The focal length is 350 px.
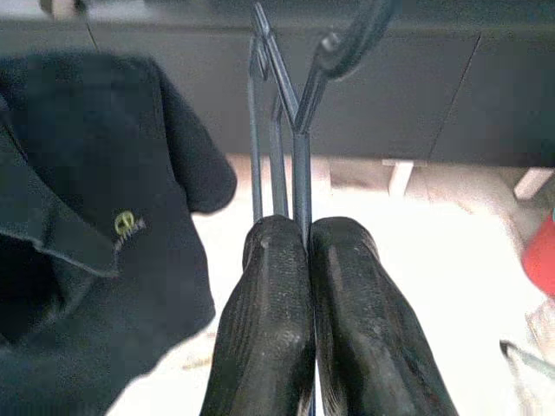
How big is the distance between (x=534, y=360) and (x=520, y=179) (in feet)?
1.750

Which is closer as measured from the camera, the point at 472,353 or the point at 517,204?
the point at 472,353

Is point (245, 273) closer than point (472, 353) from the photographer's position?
Yes

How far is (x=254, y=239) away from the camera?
0.265 feet

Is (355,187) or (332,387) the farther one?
(355,187)

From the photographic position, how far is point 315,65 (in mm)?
84

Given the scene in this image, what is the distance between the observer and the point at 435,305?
2.873 ft

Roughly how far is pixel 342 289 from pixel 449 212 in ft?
3.572

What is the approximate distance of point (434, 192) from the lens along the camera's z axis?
108.7 centimetres

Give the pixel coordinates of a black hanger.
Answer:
[290, 104]

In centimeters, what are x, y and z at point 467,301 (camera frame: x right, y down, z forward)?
(46.3, 23.4, 88.0)

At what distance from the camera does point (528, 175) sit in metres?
1.016

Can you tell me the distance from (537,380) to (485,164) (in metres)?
0.497

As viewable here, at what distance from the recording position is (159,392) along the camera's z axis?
0.778 meters

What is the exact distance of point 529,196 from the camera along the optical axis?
1051 millimetres

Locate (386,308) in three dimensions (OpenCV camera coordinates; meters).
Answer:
(0.018, 0.017, 0.061)

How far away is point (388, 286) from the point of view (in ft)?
0.215

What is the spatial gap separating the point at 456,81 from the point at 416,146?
0.177 metres
